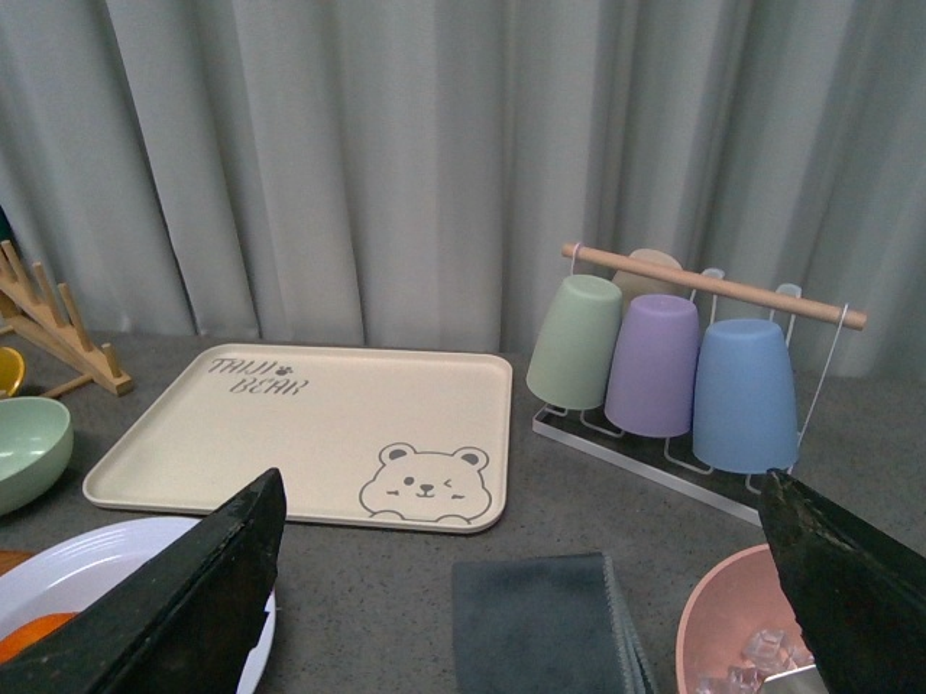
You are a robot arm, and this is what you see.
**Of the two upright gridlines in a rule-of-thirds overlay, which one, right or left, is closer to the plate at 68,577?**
Left

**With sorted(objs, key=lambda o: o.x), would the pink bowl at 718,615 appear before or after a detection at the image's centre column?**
After

